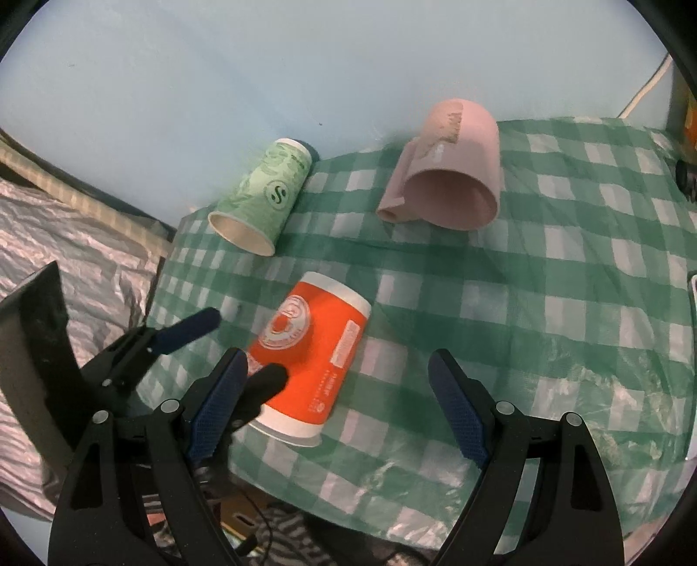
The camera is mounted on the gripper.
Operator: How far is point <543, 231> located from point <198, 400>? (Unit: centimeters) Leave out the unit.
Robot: 22.8
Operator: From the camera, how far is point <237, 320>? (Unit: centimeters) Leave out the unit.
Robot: 27.3
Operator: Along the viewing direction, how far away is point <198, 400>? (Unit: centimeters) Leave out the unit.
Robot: 7.2
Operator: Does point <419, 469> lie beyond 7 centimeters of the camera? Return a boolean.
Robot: true
